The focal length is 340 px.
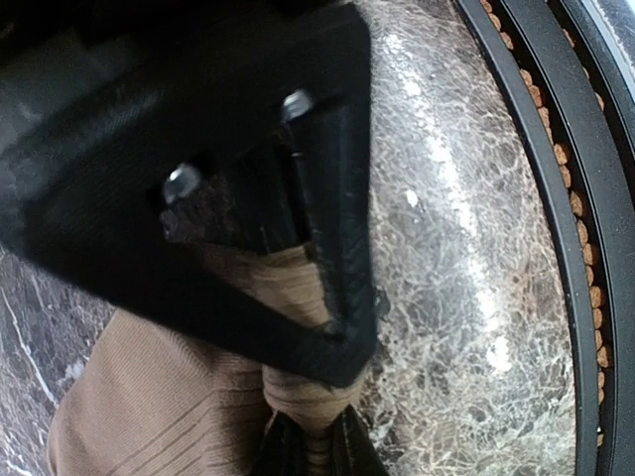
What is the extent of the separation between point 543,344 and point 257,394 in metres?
0.10

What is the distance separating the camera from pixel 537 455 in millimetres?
89

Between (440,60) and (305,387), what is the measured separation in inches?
4.15

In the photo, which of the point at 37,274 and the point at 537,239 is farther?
the point at 37,274

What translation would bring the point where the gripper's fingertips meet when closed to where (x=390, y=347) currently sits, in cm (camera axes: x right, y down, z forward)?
(2.2, -2.1, 0.6)

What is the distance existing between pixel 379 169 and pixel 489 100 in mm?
44

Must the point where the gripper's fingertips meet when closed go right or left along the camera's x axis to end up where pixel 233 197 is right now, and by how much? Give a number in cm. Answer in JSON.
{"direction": "left", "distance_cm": 2.6}

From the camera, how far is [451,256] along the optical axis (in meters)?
0.10

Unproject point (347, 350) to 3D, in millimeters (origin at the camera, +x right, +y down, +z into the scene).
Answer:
(8, 24, 71)

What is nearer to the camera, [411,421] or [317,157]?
[317,157]

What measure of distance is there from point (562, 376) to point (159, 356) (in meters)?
0.14

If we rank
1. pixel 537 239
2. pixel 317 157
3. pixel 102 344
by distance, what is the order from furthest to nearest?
1. pixel 102 344
2. pixel 537 239
3. pixel 317 157

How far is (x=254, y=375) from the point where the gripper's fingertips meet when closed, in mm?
25

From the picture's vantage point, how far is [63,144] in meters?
0.03

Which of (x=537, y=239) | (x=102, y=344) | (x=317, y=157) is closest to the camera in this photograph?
(x=317, y=157)

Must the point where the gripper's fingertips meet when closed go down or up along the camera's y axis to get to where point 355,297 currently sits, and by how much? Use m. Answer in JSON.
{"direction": "up", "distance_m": 0.042}

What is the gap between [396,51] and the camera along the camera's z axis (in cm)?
9.7

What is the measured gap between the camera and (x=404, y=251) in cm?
9.8

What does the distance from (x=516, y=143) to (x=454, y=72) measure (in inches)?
1.18

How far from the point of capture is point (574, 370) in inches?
3.44

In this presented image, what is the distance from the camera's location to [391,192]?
98 mm

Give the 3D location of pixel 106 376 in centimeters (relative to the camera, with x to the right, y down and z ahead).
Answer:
(-8.4, 5.6, 11.6)

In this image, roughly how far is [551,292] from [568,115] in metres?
0.06

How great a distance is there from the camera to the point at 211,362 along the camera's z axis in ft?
0.35

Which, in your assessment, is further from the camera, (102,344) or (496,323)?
(102,344)

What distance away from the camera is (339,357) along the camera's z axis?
6.9 centimetres

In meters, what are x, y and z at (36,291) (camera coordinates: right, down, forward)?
(-0.129, 0.024, 0.123)
